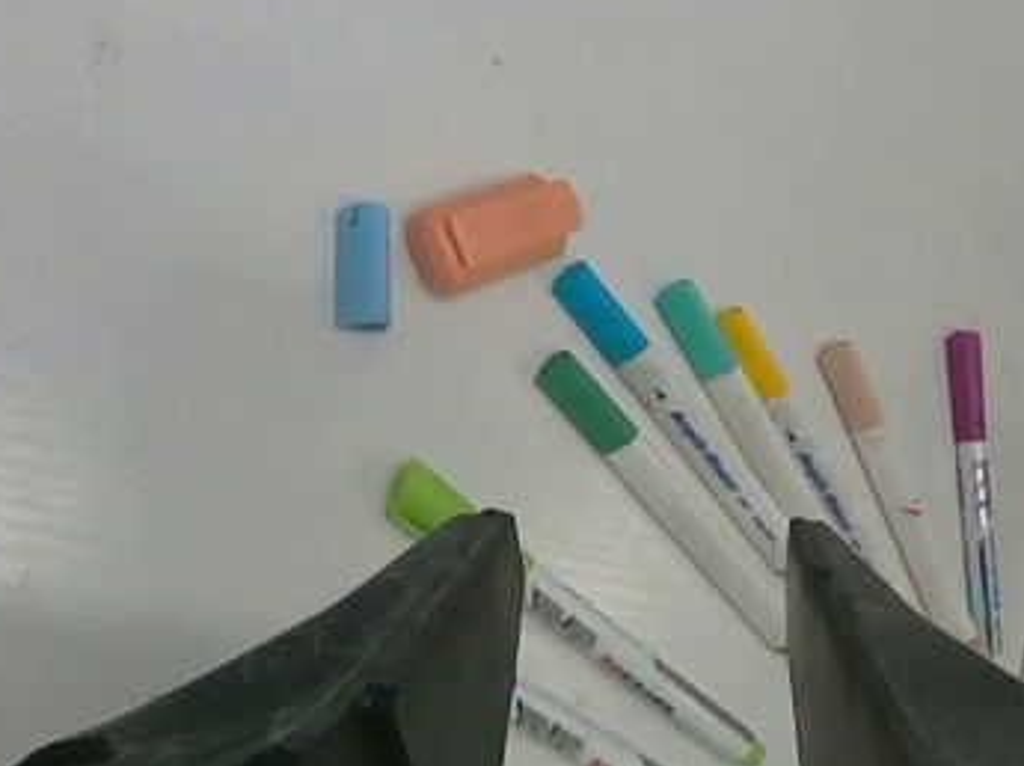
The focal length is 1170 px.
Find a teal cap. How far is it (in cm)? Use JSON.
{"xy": [681, 307], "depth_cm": 34.7}
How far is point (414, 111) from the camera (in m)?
0.30
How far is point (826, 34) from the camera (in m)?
0.42
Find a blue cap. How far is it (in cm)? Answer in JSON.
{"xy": [583, 292], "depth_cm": 32.3}
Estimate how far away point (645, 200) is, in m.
0.35
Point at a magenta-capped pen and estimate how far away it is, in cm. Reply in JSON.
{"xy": [963, 345], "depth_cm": 43.4}
